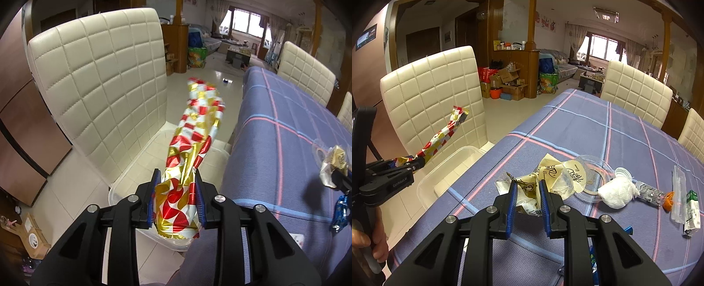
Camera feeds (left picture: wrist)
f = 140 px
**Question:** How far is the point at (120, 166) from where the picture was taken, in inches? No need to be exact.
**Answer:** Roughly 18in from the viewpoint.

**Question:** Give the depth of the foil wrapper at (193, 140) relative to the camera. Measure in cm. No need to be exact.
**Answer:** Somewhere near 14cm.

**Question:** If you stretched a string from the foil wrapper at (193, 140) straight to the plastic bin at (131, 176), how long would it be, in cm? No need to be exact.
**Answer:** Best guess: 39cm.

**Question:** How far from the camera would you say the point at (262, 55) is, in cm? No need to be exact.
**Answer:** I'd say 380cm.

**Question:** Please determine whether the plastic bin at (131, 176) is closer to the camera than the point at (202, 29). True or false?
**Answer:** true

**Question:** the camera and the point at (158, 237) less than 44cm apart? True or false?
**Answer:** true

